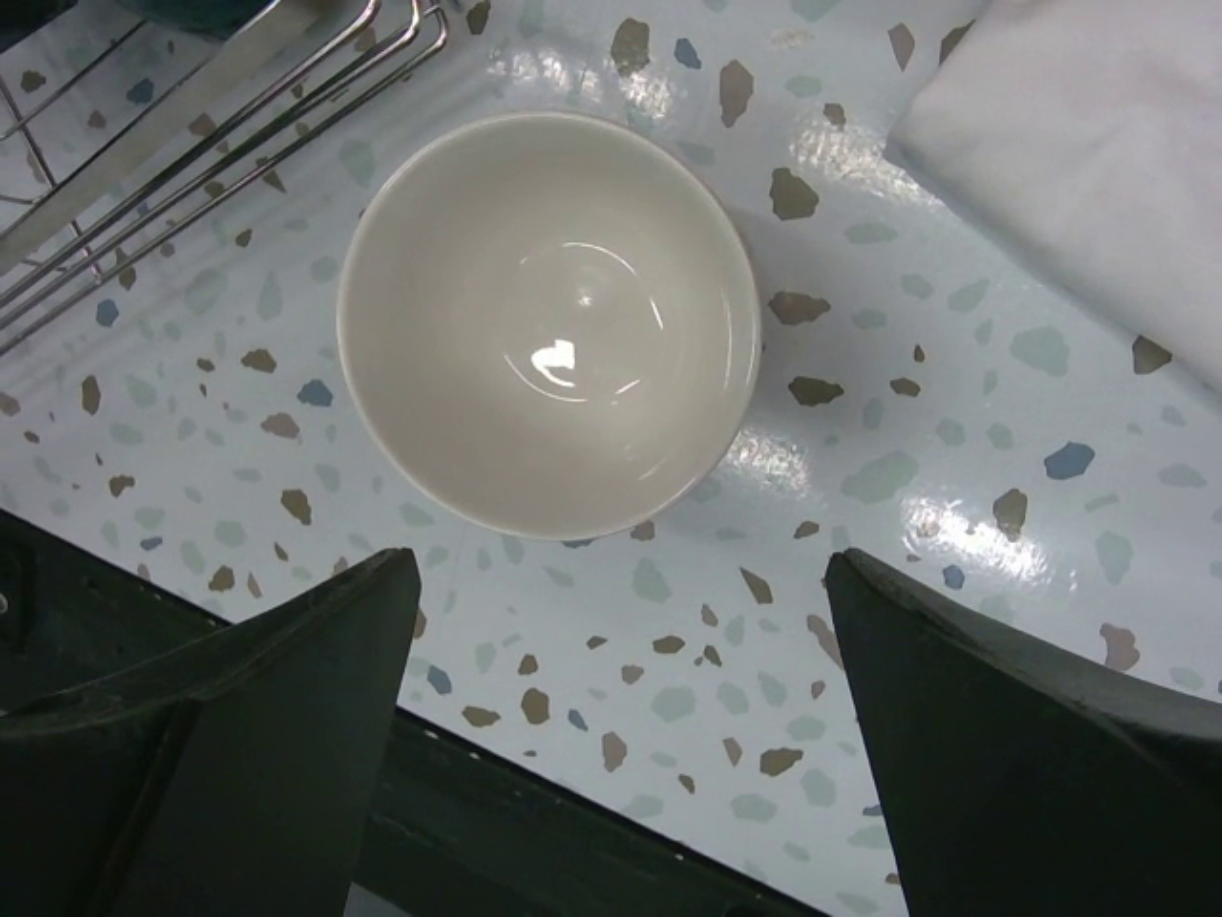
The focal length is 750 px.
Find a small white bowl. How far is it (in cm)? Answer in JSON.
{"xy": [548, 300], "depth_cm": 25.8}
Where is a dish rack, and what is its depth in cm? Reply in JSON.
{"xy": [239, 148], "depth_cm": 31.4}
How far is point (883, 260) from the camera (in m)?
0.258
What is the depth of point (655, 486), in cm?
21.9
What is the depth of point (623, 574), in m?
0.317
